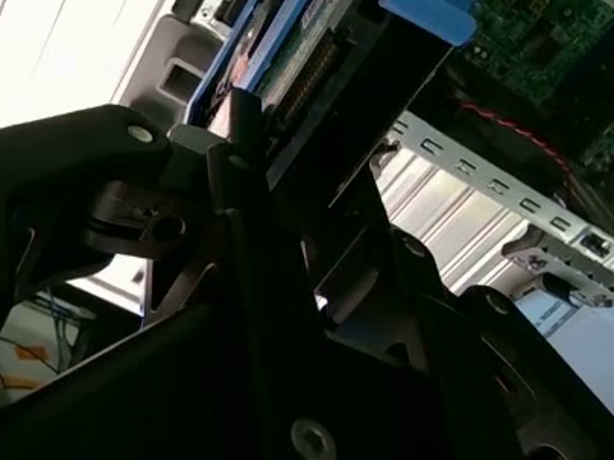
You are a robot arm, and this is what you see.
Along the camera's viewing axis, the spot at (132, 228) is 10.6cm out.
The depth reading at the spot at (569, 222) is 33.7cm.
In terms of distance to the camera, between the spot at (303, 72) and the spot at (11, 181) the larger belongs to the spot at (303, 72).
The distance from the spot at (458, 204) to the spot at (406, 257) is 42.8cm.
